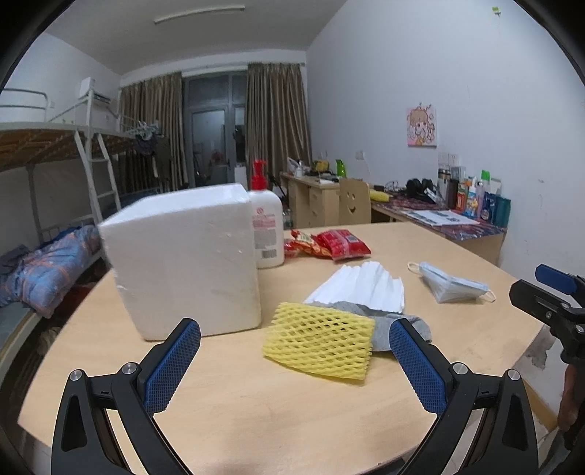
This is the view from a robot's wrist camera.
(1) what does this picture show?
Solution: it shows a wooden table with assorted household items on it in a bright room, seen from a robot gripper's camera.
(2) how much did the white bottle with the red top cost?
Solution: i can't tell what it cost from the photo.
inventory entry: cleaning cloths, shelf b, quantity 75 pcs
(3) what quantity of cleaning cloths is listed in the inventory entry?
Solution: the entry lists 75 pcs.
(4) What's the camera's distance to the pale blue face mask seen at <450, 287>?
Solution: 281 mm
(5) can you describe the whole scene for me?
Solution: a light wooden table with a rounded edge holds a big white box, a white bottle with a red top, some red packets and a few soft cloth-like items. behind it there's a room with a bunk bed frame on the left, dark curtains by a glass door, and desks with bottles on the right. black gripper fingers poke in at the edges of the view.
